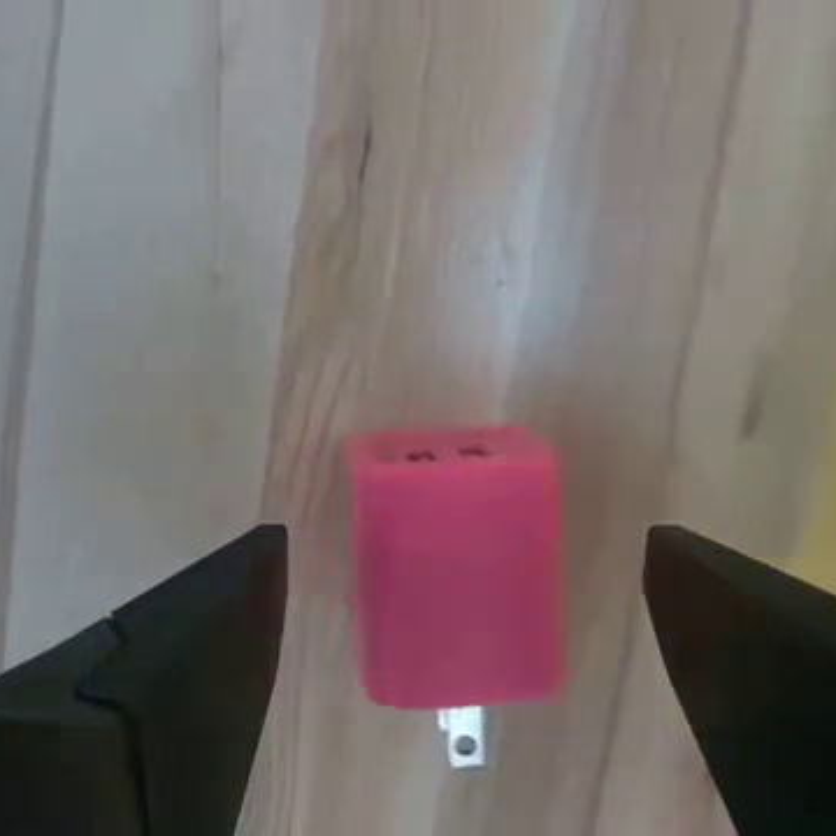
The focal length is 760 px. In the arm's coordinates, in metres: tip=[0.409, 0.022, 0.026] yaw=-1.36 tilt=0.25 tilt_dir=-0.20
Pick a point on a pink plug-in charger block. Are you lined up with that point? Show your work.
Pink plug-in charger block: at (458, 572)
Spot straight below the gripper: (465, 544)
Error right in the picture: about -0.001 m
Error up in the picture: about -0.004 m
Picture right, in the arm's axes = (cos(yaw), sin(yaw)) = (cos(-1.36), sin(-1.36)) = (0.209, -0.978)
Picture up, in the arm's axes = (-sin(yaw), cos(yaw)) = (0.978, 0.209)
Move = error right * picture right + error up * picture up = -0.001 * (0.209, -0.978) + (-0.004) * (0.978, 0.209) = (-0.004, 0.000) m
New position = tip + move = (0.409, 0.022) + (-0.004, 0.000) = (0.405, 0.022) m
Length of the move = sqrt((-0.004)^2 + 0.000^2) = 0.004 m
Lined up (within 0.02 m)? 0.004 < 0.02, so yes
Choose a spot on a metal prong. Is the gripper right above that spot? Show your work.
Metal prong: at (465, 744)
Spot straight below the gripper: (465, 544)
Error right in the picture: about 0.007 m
Error up in the picture: about -0.050 m
Picture right, in the arm's axes = (cos(yaw), sin(yaw)) = (cos(-1.36), sin(-1.36)) = (0.209, -0.978)
Picture up, in the arm's axes = (-sin(yaw), cos(yaw)) = (0.978, 0.209)
Move = error right * picture right + error up * picture up = 0.007 * (0.209, -0.978) + (-0.050) * (0.978, 0.209) = (-0.047, -0.017) m
New position = tip + move = (0.409, 0.022) + (-0.047, -0.017) = (0.362, 0.005) m
Length of the move = sqrt((-0.047)^2 + (-0.017)^2) = 0.050 m
Lined up (within 0.02 m)? 0.050 >= 0.02, so no
